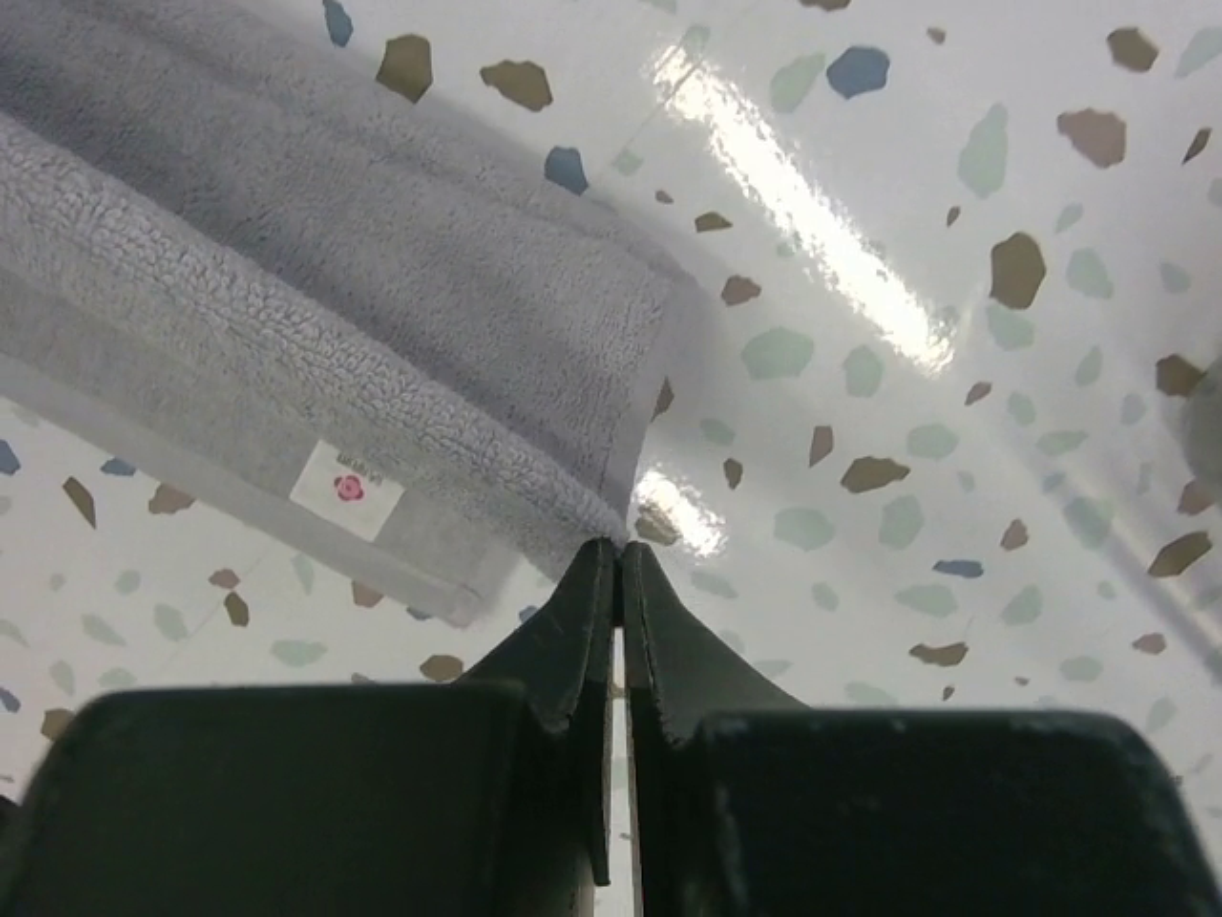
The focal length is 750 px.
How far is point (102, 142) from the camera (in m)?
0.18
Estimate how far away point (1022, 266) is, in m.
0.21
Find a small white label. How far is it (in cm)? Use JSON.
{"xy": [337, 486], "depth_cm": 24.4}
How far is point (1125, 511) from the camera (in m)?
0.24
